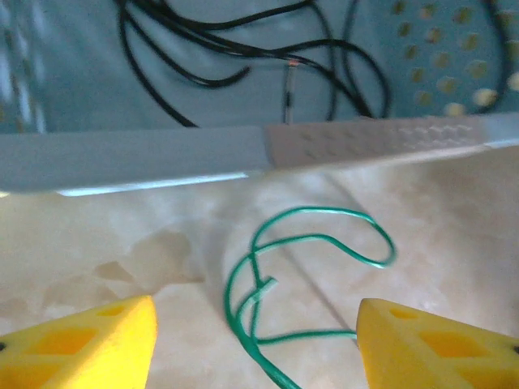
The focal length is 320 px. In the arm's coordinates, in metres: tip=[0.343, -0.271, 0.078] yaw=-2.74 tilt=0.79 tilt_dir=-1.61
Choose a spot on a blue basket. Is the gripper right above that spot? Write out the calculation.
Blue basket: pixel (162, 159)
Going straight down, the gripper lands at: (206, 300)
Error right in the picture ≈ -0.033 m
Error up in the picture ≈ 0.032 m
Picture right, in the arm's axes = (cos(yaw), sin(yaw)) = (cos(-2.74), sin(-2.74)) = (-0.920, -0.391)
Picture up, in the arm's axes = (-sin(yaw), cos(yaw)) = (0.391, -0.920)
Move = error right × picture right + error up × picture up = -0.033 × (-0.920, -0.391) + 0.032 × (0.391, -0.920) = (0.043, -0.017) m
Goal = tip + move = (0.343, -0.271) + (0.043, -0.017) = (0.386, -0.288) m
Length of the move = √(0.043² + (-0.017)²) = 0.046 m
Lined up (within 0.02 m)? 0.046 ≥ 0.02, so no
